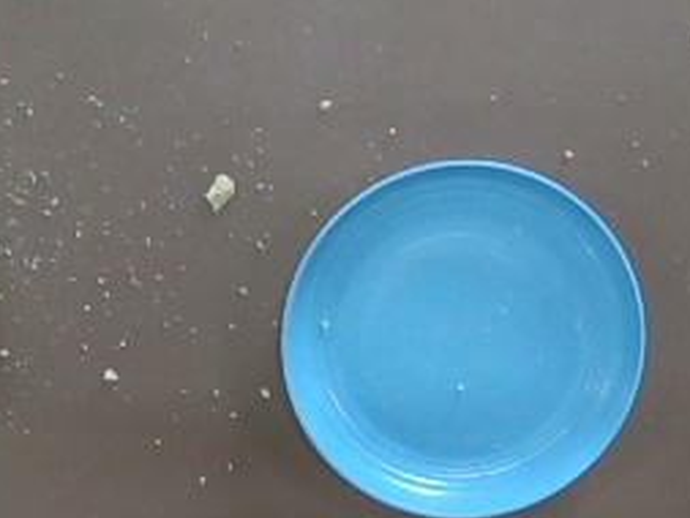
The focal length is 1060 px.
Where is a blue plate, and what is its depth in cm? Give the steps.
Pixel: (465, 303)
Opposite edges: (335, 468), (590, 214)
Span in pixels = √((590 − 335)² + (468 − 214)²) = 360 px
Real span ≈ 19.5 cm
Distance = focal length × real span / span in pixels = 1060 × 19.5 / 360 = 57.4 cm
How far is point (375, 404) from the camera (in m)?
0.594
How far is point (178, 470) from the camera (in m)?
0.607
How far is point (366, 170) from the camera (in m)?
0.582
